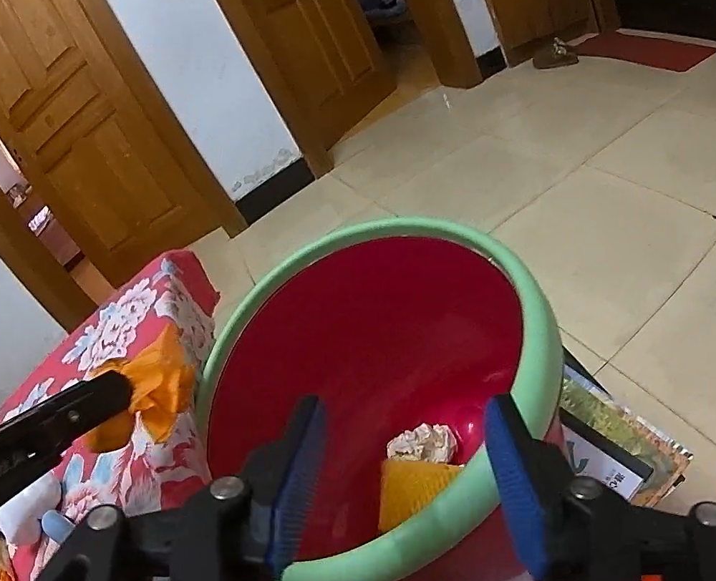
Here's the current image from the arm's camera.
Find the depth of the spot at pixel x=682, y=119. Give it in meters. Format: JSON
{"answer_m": 1.084}

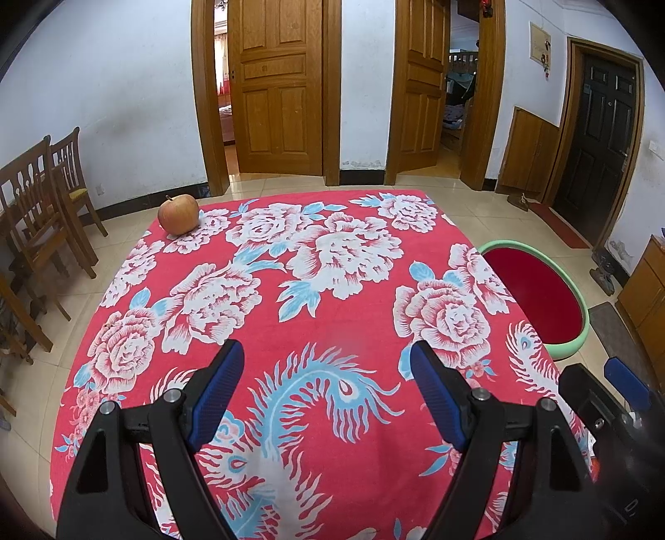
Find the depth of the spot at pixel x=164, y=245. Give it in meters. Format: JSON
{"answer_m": 0.350}

